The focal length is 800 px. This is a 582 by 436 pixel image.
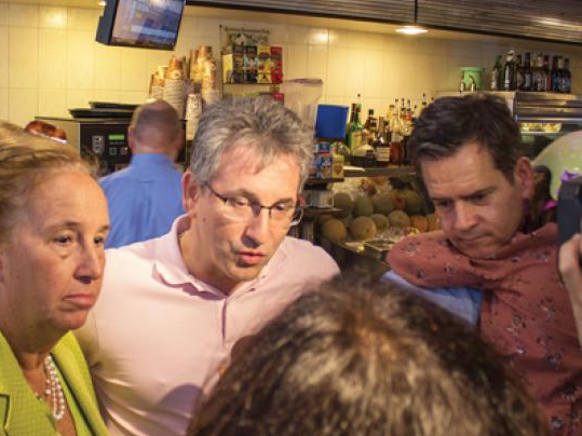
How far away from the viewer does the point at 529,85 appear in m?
6.56

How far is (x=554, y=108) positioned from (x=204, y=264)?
16.7 ft

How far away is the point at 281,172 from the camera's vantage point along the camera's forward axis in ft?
5.77

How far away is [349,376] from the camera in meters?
0.64

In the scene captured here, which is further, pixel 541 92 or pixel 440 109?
pixel 541 92

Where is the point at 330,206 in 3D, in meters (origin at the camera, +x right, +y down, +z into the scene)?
(0.24, -0.07, 4.93)

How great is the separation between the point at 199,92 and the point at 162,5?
3.93ft

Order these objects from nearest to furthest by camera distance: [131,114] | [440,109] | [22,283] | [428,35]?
[22,283] → [440,109] → [131,114] → [428,35]

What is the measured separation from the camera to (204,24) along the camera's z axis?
17.6ft

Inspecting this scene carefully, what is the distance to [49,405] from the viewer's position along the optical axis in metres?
1.53

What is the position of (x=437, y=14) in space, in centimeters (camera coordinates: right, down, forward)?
(94, -130, 514)

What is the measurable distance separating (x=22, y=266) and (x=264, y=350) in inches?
34.9

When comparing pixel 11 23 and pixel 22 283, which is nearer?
pixel 22 283

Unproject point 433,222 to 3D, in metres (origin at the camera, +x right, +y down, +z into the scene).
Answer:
(0.98, 0.03, 5.52)

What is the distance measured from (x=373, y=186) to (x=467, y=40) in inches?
67.0

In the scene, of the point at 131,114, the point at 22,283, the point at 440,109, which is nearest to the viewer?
the point at 22,283

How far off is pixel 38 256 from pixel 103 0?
3.00 metres

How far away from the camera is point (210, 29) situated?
17.7 feet

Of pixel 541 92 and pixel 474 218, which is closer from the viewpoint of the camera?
pixel 474 218

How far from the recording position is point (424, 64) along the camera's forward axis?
6.48m

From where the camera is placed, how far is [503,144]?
5.58 feet

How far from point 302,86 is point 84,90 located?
154 cm

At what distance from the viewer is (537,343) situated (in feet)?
5.11
